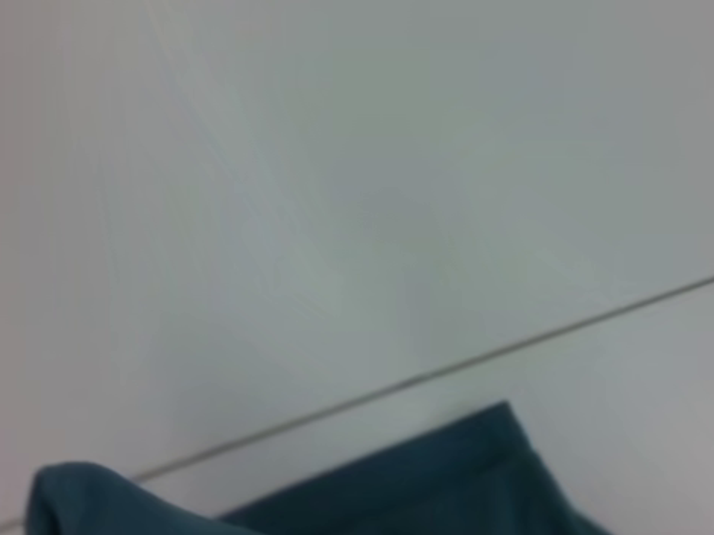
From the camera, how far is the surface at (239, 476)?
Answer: 426 mm
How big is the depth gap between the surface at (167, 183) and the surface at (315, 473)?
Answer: 101 mm
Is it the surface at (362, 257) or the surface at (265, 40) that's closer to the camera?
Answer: the surface at (362, 257)
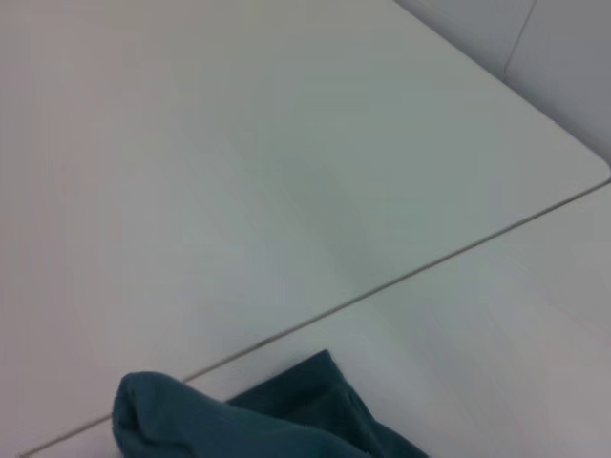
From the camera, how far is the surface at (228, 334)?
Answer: 435 mm
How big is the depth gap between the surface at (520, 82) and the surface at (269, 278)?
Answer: 274 mm
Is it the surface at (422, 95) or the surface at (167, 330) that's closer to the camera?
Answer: the surface at (167, 330)
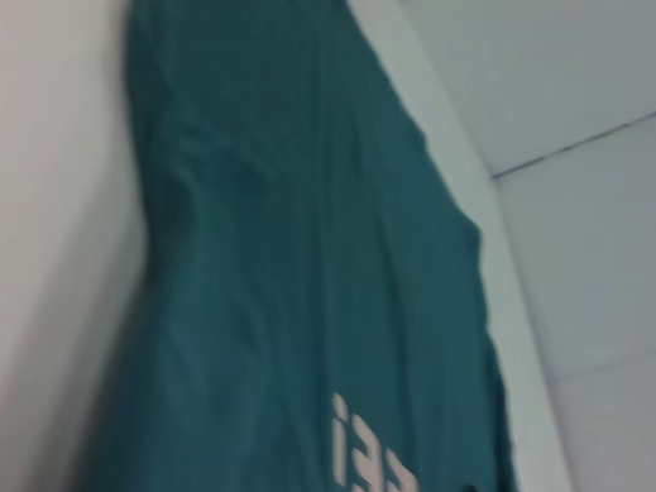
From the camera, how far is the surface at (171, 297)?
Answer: 245 mm
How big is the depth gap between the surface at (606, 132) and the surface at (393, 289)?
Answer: 699 mm
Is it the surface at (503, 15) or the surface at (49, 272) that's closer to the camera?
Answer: the surface at (49, 272)
